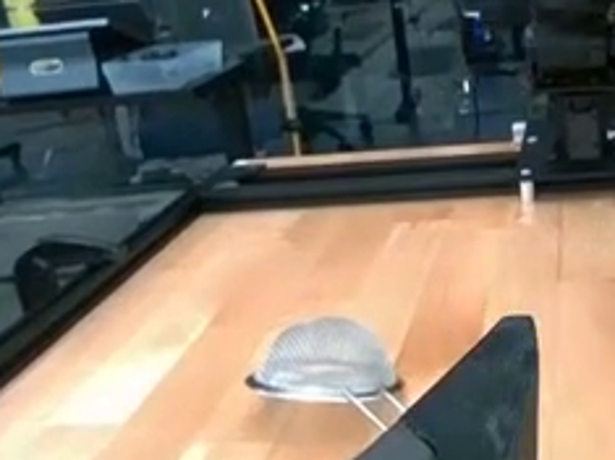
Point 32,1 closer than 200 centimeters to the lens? no
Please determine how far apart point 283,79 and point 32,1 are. 70.7 centimeters
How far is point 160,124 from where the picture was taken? 321.2 centimeters
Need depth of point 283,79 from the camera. 269.7 centimeters
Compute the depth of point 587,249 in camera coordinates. 60.8 centimeters
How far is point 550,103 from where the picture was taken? 71.8 centimeters
